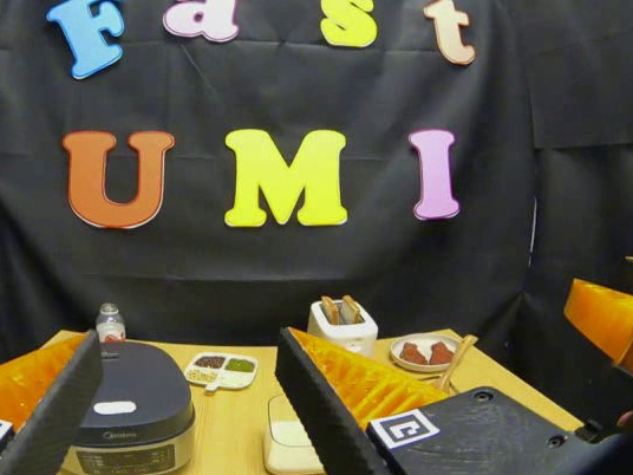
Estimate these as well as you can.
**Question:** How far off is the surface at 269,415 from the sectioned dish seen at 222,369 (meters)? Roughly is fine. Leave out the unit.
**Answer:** 0.20

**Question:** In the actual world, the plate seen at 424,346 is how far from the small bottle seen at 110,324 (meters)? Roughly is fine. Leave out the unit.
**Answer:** 0.74

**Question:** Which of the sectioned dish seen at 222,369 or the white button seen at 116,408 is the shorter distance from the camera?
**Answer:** white button

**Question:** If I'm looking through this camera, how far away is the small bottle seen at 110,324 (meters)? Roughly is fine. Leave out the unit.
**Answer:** 0.68

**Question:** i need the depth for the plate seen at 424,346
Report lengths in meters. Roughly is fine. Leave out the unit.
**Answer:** 0.92

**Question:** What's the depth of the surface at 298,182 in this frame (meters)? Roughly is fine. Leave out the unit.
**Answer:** 1.04

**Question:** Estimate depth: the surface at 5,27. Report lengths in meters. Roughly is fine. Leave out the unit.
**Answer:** 0.66

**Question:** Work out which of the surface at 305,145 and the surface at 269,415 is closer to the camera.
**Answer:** surface at 269,415

